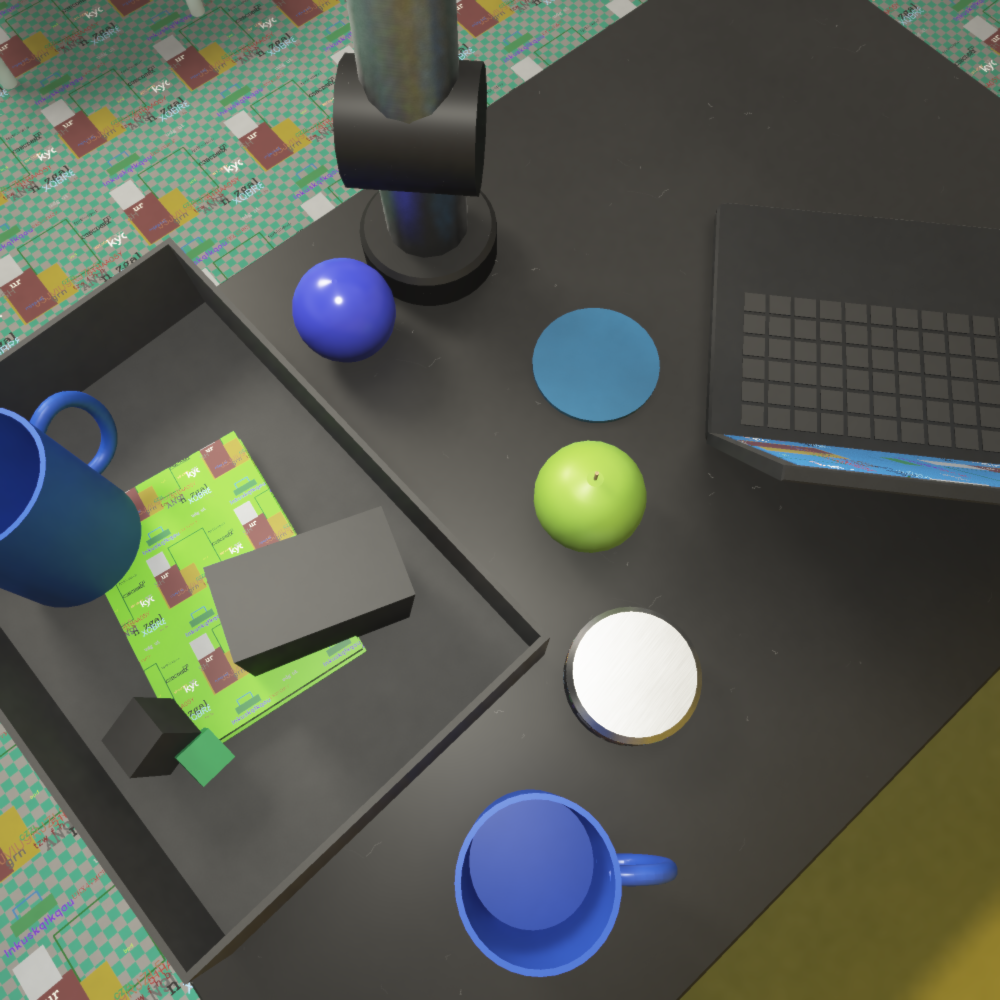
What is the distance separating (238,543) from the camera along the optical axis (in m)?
0.54

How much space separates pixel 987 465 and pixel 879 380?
9.5 cm

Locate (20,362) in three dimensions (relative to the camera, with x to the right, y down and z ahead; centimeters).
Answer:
(-32.2, -9.2, 53.6)

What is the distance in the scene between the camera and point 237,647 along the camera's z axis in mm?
437

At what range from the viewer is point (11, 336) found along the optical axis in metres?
1.33

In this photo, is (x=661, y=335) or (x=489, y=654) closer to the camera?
(x=489, y=654)

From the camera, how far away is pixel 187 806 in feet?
1.65

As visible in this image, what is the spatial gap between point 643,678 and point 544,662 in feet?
0.23

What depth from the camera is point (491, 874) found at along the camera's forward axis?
0.49 metres

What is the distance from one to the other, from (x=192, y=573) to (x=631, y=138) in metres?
0.50

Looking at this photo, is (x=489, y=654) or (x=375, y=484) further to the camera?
(x=375, y=484)

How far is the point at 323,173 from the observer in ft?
4.72

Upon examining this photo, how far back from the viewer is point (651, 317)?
61.8 cm

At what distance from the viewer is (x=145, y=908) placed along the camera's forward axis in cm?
42.2

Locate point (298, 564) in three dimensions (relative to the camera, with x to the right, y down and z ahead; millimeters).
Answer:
(-115, 37, 455)

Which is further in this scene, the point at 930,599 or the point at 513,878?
the point at 930,599

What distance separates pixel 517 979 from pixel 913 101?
0.75 m

